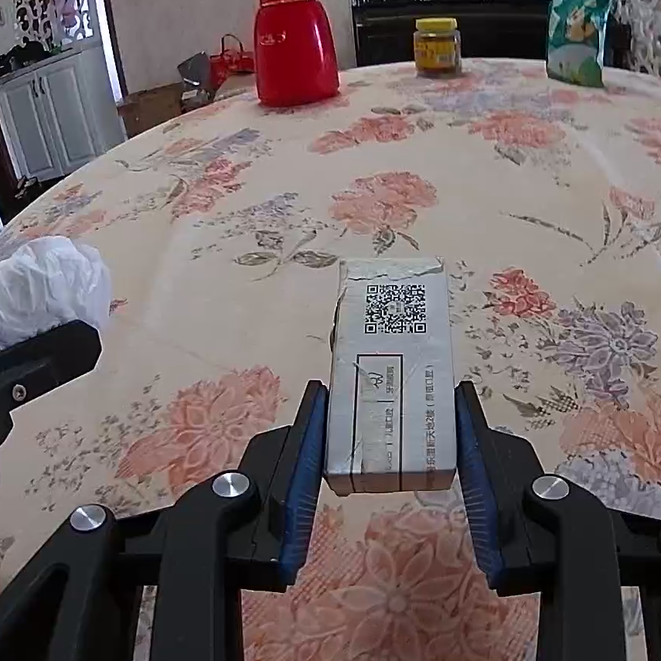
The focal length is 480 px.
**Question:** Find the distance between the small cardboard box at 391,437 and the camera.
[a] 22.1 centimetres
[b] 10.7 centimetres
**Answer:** b

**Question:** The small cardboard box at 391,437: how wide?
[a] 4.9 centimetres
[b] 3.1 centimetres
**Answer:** b

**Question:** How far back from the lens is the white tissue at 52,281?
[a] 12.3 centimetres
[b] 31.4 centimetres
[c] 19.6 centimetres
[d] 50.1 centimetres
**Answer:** a

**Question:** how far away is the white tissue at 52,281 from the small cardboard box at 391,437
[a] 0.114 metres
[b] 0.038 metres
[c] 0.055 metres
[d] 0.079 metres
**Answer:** a

